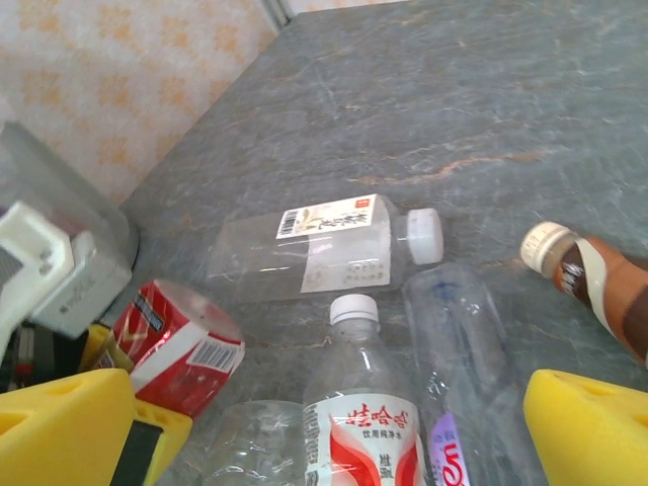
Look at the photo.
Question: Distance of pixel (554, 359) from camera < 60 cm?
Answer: yes

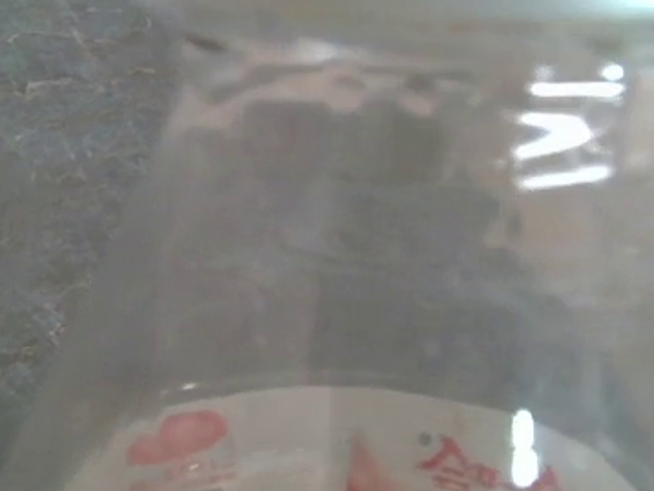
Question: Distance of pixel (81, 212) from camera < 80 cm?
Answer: yes

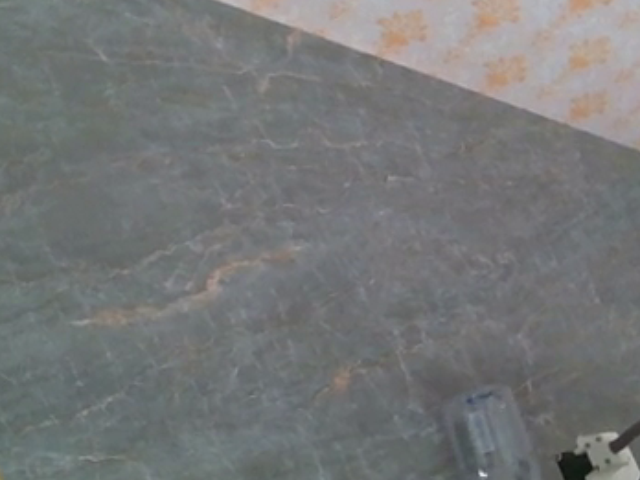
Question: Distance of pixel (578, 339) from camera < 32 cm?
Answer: no

